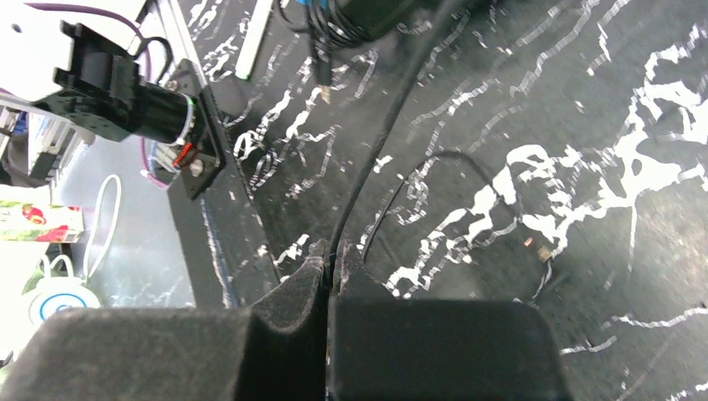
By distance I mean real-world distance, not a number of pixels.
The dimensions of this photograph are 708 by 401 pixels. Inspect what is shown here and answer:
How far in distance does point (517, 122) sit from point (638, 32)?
0.068 m

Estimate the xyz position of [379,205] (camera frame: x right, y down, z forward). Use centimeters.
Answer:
(1.8, 0.1, 25.8)

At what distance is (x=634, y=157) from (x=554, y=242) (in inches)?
2.14

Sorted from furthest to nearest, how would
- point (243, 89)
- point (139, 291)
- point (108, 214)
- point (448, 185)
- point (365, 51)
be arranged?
1. point (108, 214)
2. point (139, 291)
3. point (243, 89)
4. point (365, 51)
5. point (448, 185)

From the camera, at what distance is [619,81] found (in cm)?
18.1

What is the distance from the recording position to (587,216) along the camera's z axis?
0.594 ft

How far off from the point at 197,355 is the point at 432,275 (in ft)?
0.682

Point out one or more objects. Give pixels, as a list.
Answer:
- thin cable (371,158)

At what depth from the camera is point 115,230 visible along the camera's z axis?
1.785 ft

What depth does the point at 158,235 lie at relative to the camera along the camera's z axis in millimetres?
457

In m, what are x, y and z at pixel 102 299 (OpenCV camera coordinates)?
(-0.378, 0.142, 0.536)

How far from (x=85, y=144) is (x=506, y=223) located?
0.796 m

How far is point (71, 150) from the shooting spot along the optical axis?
29.89 inches

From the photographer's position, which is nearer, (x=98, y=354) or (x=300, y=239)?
(x=98, y=354)

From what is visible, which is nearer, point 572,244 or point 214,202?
point 572,244

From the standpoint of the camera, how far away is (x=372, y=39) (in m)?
0.250

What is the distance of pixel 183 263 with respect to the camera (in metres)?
0.409

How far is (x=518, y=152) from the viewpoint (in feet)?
0.676
